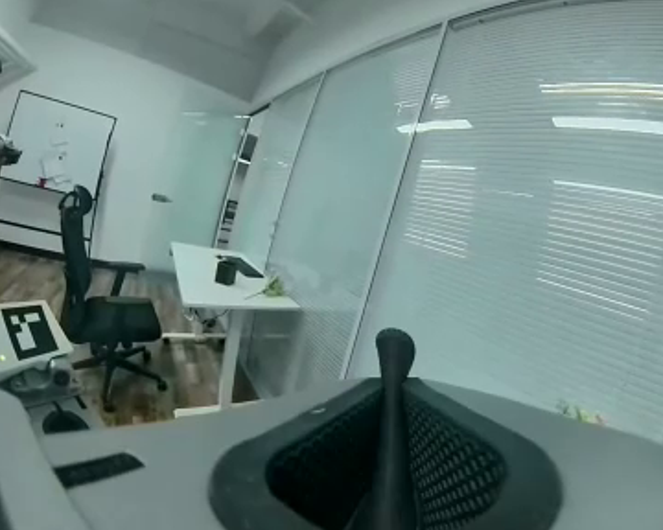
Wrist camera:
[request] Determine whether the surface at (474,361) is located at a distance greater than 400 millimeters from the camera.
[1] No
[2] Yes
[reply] 2
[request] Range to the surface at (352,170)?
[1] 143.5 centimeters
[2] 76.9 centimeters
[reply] 1
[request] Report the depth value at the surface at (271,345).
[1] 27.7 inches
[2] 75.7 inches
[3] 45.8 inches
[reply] 2
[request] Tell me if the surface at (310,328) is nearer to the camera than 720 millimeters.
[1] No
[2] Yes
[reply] 1
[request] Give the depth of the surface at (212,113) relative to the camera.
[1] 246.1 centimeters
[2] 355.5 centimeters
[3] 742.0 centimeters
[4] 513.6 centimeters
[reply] 2
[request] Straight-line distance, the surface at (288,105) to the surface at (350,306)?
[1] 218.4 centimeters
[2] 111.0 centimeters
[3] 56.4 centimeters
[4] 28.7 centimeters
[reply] 1
